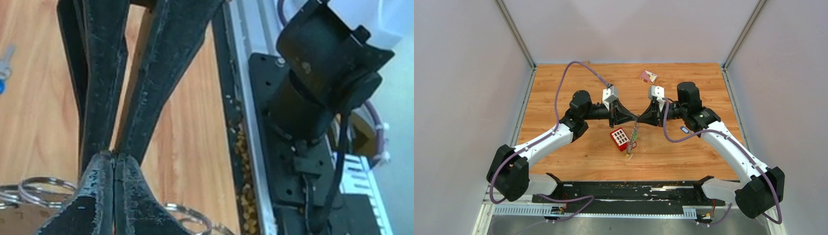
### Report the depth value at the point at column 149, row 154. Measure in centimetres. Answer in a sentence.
It's roughly 49.3 centimeters from the lens.

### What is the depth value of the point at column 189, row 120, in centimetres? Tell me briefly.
Approximately 53.7 centimeters.

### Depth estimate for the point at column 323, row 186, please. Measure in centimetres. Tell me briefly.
52.7 centimeters.

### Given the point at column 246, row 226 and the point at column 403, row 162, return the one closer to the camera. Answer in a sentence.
The closer one is the point at column 246, row 226.

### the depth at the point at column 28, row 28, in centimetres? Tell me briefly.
Looks like 54.6 centimeters.

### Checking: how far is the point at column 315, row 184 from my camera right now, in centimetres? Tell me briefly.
Around 52.7 centimeters.

